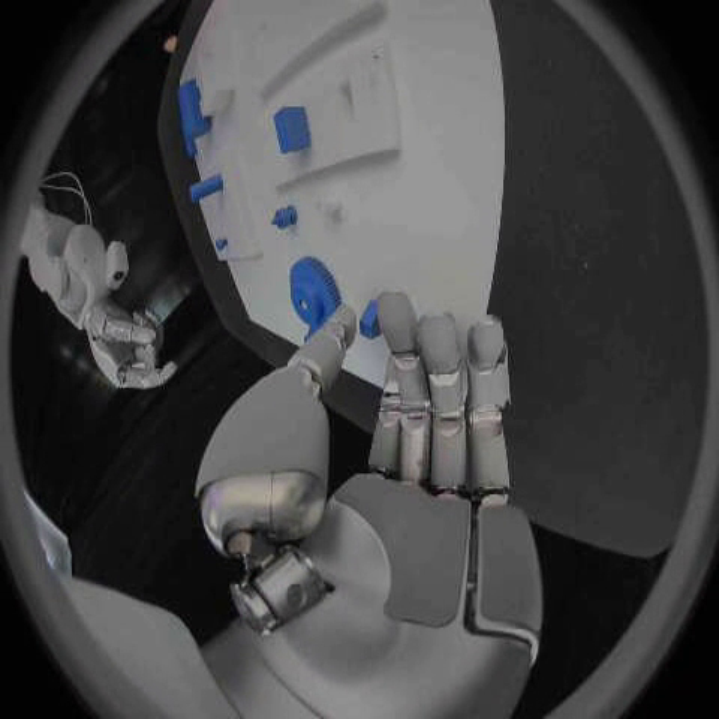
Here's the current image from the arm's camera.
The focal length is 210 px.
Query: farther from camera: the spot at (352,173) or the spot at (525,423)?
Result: spot at (525,423)
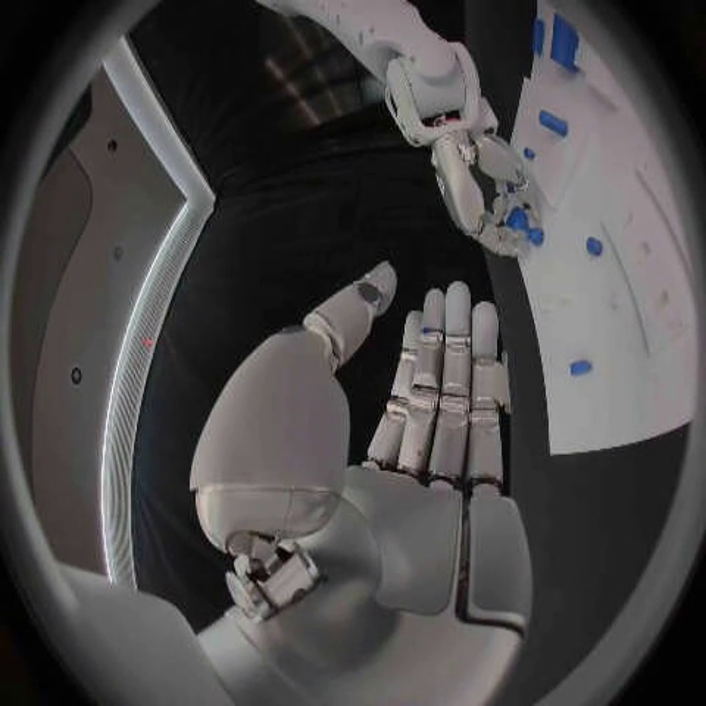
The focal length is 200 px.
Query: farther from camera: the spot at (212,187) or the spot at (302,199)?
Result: spot at (212,187)
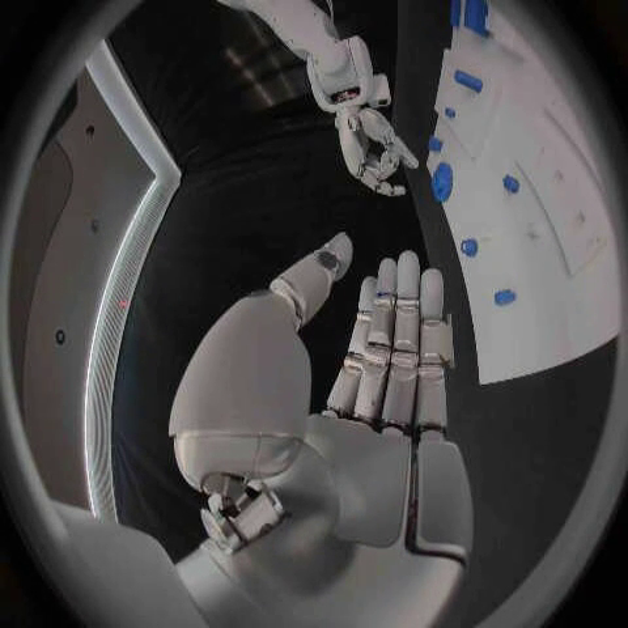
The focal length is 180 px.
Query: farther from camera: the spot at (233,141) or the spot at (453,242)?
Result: spot at (233,141)
